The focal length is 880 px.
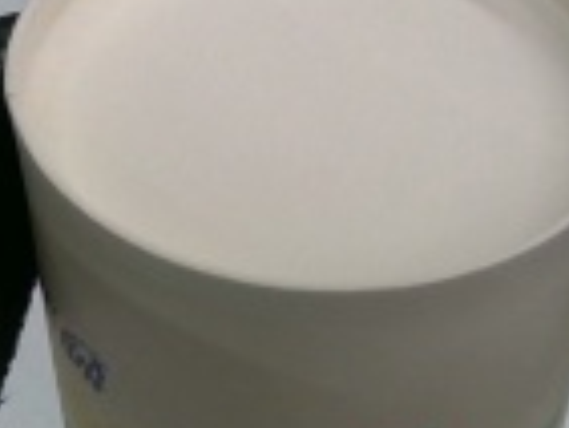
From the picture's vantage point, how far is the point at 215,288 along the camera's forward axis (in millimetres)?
69

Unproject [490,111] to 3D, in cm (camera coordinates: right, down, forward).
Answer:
(1.9, -1.0, 8.4)

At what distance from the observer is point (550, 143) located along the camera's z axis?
3.23 inches

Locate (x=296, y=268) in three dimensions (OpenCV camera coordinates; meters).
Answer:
(0.001, 0.004, 0.072)

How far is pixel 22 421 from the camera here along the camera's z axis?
1.130 ft

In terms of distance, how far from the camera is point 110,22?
3.43 inches

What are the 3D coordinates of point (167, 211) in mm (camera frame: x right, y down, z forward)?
(-10, 0, 75)

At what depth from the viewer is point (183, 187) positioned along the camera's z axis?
76 millimetres

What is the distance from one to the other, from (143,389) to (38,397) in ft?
0.949

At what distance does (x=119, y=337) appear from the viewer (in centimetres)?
7.9

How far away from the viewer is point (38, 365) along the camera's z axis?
363 millimetres

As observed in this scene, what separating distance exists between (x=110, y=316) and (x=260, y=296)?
0.056 ft

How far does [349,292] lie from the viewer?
0.068 meters

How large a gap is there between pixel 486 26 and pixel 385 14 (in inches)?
0.41

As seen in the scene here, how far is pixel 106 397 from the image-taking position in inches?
3.44
